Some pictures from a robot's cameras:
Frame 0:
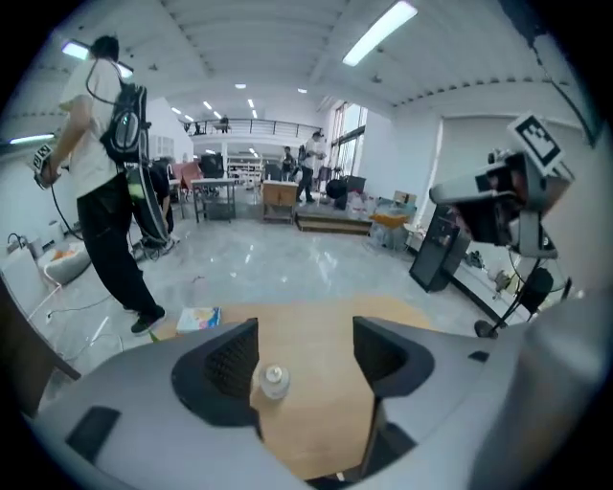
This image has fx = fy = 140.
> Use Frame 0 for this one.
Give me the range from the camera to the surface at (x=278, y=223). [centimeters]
289
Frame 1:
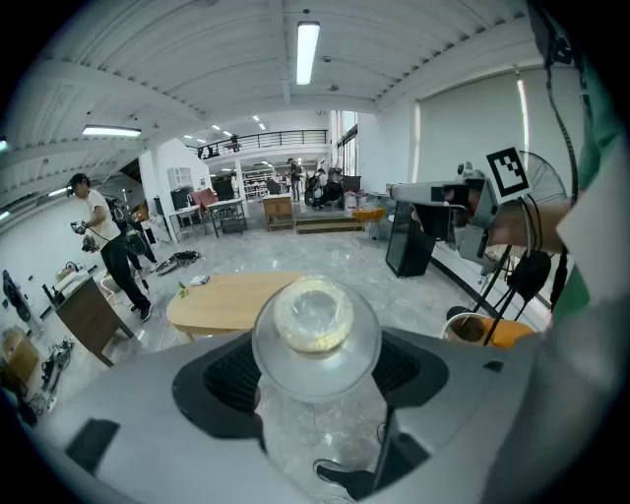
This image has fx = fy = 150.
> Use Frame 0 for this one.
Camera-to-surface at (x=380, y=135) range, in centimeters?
299
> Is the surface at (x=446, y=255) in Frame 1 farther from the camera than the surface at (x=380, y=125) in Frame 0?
Nope
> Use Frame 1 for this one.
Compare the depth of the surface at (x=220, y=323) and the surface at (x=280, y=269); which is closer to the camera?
surface at (x=220, y=323)
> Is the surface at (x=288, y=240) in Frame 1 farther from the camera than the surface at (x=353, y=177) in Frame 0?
Nope
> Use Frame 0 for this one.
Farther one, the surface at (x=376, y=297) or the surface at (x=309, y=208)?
surface at (x=309, y=208)
